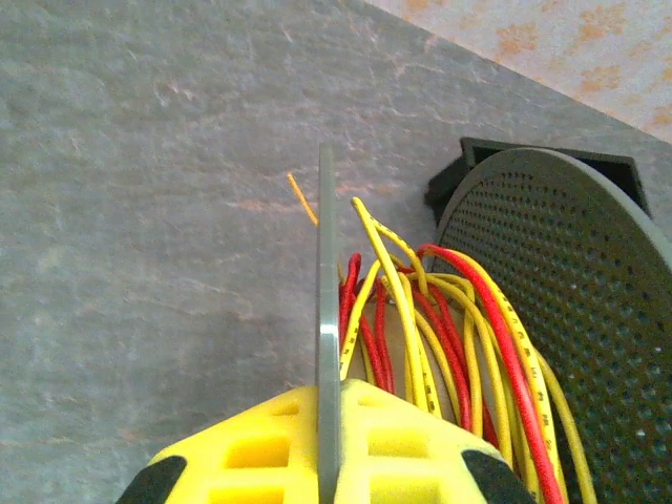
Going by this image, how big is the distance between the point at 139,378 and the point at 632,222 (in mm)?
322

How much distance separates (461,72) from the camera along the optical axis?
0.530 meters

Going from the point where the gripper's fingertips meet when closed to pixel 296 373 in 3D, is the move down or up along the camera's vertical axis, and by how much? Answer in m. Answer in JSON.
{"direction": "down", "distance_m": 0.068}

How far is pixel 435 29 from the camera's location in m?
0.533

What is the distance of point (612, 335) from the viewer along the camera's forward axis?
0.093 meters

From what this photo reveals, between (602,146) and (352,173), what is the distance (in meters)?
0.408

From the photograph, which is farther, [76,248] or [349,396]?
[76,248]

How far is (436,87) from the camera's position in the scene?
1.664ft

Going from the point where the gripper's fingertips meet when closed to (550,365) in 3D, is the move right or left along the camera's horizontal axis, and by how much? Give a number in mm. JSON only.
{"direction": "right", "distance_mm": 59}

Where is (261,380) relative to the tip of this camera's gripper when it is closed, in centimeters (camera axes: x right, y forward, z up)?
(-5.8, 24.7, -7.1)

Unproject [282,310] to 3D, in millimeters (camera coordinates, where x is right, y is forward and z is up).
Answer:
(-42, 363, -50)

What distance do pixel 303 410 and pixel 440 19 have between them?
56.8cm

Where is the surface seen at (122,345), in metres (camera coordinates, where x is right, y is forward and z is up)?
(-0.159, 0.313, -0.071)

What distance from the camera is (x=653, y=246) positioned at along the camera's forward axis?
0.274 feet

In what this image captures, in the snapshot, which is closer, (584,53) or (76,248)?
(76,248)

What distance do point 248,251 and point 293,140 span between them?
12.7 cm

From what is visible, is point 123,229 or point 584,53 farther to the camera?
point 584,53

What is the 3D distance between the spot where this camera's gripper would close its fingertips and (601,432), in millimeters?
61

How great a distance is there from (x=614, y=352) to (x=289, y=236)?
1.025 ft

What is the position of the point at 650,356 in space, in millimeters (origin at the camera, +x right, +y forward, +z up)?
(66, 84, -21)

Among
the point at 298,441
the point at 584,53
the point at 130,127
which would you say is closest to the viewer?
the point at 298,441

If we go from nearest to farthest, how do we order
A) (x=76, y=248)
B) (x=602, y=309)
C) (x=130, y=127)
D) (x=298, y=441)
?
(x=298, y=441), (x=602, y=309), (x=76, y=248), (x=130, y=127)

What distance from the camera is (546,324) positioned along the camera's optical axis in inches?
4.54

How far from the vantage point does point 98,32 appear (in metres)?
0.377

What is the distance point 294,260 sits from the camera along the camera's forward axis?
380 millimetres

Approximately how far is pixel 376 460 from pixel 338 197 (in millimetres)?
363

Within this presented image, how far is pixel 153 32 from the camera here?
397 mm
